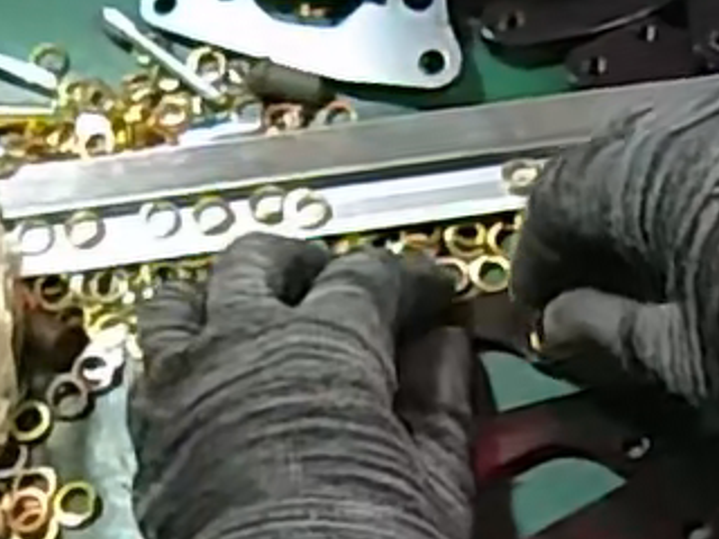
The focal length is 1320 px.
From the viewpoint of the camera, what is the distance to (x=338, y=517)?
11.50 inches

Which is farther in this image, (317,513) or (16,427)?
(16,427)

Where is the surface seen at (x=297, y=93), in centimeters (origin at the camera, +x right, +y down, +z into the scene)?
(-2.0, -5.7, 42.5)

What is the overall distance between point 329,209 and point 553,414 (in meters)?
0.093

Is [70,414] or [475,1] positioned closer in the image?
[70,414]

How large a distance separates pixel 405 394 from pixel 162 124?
5.32 inches

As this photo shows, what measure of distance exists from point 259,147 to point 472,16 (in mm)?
83

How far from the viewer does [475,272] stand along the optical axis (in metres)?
0.392

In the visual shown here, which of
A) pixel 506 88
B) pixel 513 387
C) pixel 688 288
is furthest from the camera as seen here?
pixel 506 88

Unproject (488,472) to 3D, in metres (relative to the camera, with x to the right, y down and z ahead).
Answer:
(0.035, 0.055, 0.355)

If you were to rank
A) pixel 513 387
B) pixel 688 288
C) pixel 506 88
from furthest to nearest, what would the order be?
pixel 506 88 → pixel 513 387 → pixel 688 288

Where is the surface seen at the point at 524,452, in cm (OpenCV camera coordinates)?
(4.5, 5.0, 35.8)

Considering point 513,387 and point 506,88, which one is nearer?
point 513,387

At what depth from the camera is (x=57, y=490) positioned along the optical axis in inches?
14.45

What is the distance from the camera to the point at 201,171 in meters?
0.412

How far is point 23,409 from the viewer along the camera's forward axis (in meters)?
0.382

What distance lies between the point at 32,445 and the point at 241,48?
0.483 feet

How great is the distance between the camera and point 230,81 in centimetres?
43.4

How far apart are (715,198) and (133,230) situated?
0.192m

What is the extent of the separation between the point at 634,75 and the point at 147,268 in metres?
0.165

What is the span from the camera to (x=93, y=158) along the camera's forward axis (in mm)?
419

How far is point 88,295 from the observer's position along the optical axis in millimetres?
399

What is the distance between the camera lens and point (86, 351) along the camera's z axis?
0.389 meters
